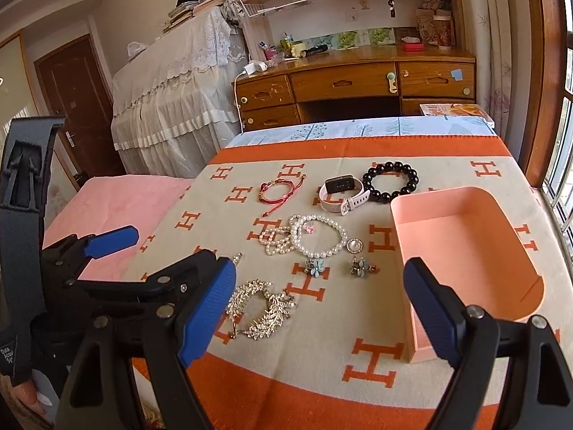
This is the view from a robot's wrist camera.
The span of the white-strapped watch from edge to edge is 7.2 cm.
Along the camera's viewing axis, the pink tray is 27.0 cm out.
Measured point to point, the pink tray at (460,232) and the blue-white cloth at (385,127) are 32.5 cm apart.
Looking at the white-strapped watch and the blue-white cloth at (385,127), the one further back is the blue-white cloth.
